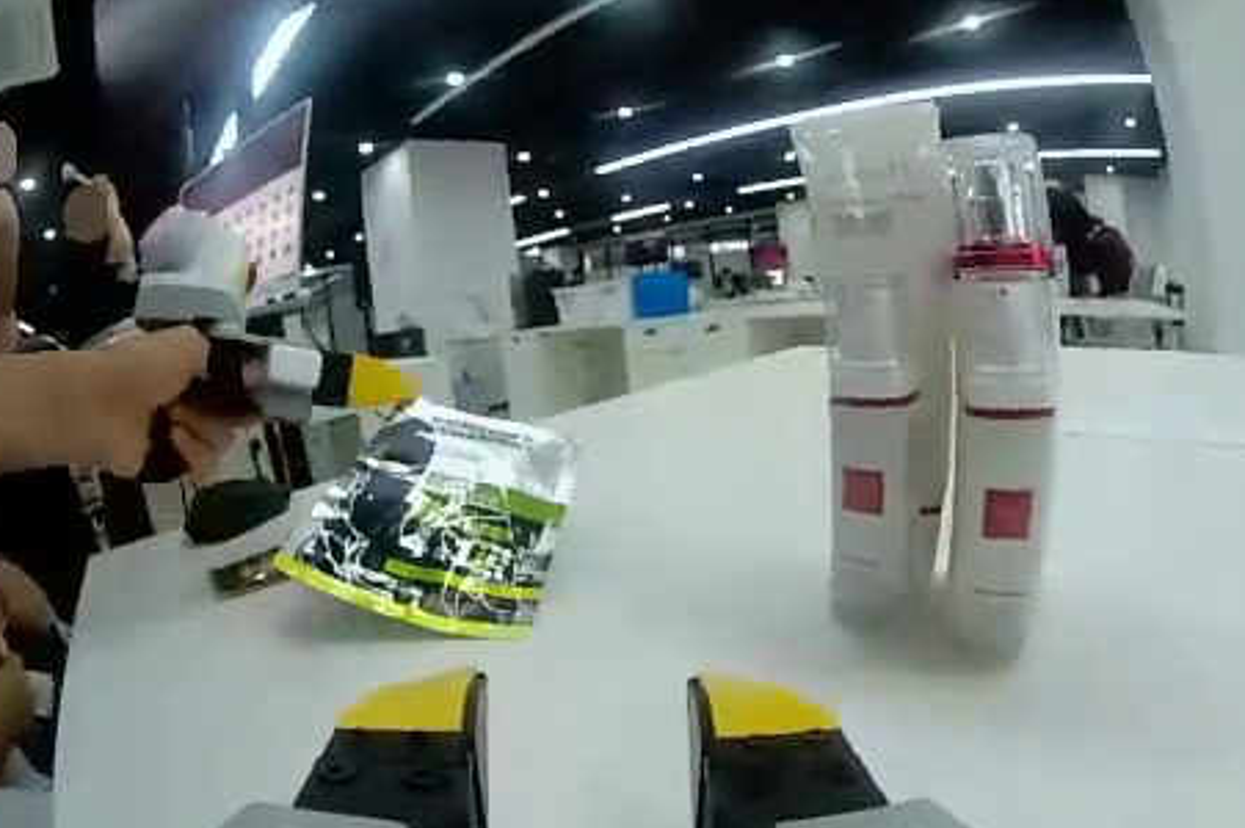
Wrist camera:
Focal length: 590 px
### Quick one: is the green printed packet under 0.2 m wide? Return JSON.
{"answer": true}

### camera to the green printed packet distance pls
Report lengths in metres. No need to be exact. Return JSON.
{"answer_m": 0.25}

